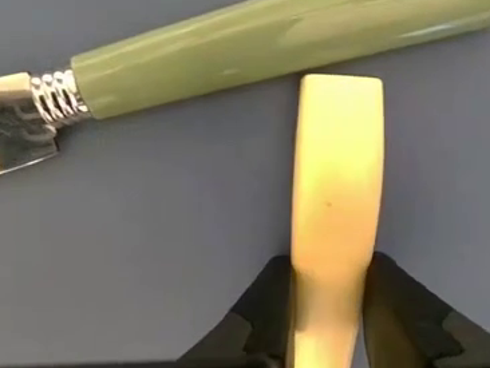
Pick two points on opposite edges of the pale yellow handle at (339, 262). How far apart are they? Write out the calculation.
Real size ≈ 1.7 cm
Edges: (292, 260), (368, 264)
Apparent size = sqrt((368 - 292)^2 + (264 - 260)^2) = 76 px
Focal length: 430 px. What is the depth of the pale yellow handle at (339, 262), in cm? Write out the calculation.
Distance from the camera = focal length * real size / apparent size = 430 * 1.7 / 76 = 9.6 cm
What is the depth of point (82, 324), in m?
0.100
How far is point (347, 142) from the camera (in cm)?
9.0
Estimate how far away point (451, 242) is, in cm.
10.6
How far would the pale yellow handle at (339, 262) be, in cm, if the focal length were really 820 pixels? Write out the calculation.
Distance from the camera = focal length * real size / apparent size = 820 * 1.7 / 76 = 18.3 cm
